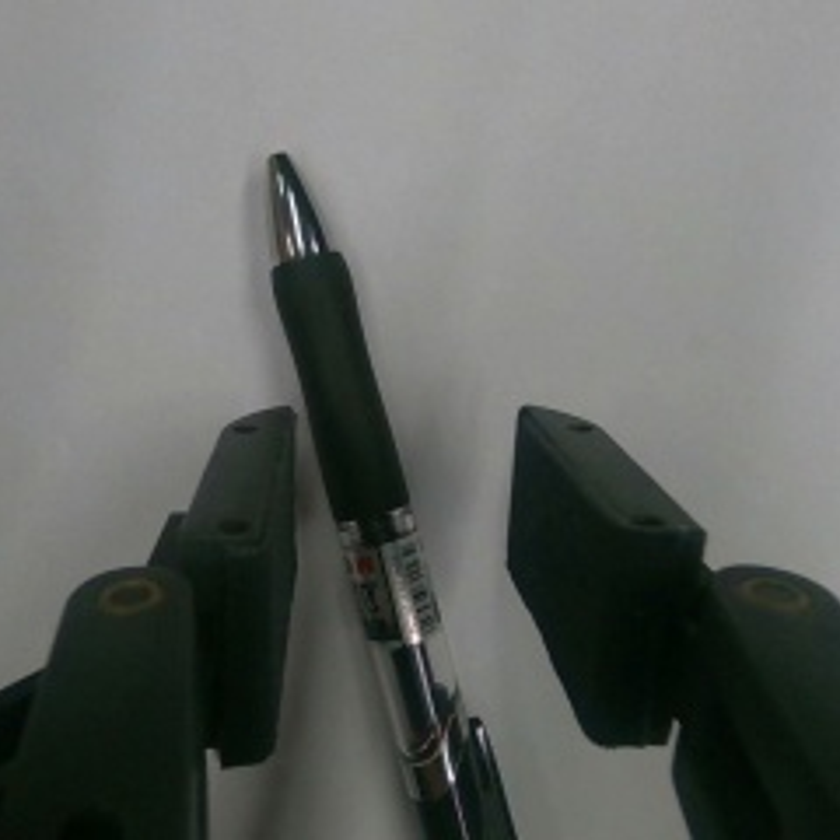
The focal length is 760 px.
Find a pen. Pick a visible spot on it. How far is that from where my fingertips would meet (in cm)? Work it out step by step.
Where the fingertips would meet: pixel (381, 477), depth ≈ 11.2 cm
Pen: pixel (453, 782), depth ≈ 11.1 cm
Forward = object depth - fingertip depth = 11.1 - 11.2 = -0.1 cm
Right of the fingertips ≈ 1.1 cm
Down from the fingertips ≈ 4.4 cm
Straight-line distance = sqrt(forward^2 + right^2 + down^2) = sqrt((-0.1)^2 + 1.1^2 + 4.4^2) = 4.5 cm
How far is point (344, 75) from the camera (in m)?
0.117
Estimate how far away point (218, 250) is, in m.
0.116
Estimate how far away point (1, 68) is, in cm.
11.3
